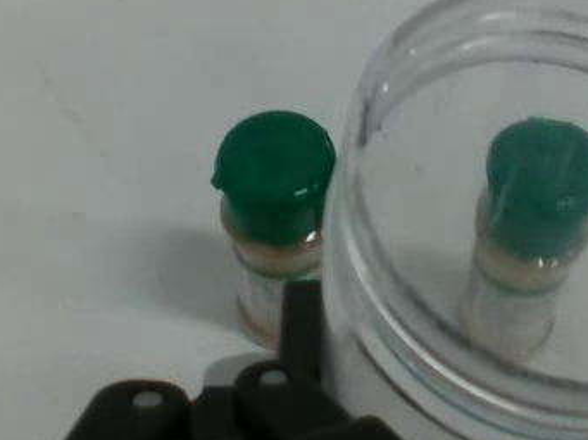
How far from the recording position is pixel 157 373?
38.3 centimetres

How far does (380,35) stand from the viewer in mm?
462

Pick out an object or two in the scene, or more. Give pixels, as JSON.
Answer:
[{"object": "jar", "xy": [566, 230]}]

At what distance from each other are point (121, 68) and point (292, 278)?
0.541 feet

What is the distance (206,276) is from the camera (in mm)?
404

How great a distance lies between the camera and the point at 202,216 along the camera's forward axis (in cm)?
41.8

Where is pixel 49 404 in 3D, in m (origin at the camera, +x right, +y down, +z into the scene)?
(-0.088, 0.067, 0.379)

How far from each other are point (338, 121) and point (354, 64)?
0.03 meters

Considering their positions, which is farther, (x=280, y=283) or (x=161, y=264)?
(x=161, y=264)

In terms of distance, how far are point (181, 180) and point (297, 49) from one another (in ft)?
0.27

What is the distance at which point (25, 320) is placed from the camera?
0.40 metres

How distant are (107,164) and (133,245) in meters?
0.04

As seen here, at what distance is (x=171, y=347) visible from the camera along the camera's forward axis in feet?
1.28

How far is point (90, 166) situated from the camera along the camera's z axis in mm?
433

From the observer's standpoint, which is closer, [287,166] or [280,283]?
[287,166]

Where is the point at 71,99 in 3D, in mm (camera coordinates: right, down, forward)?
(-96, -52, 451)

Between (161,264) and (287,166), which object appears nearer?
(287,166)

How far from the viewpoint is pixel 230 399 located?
0.15 metres
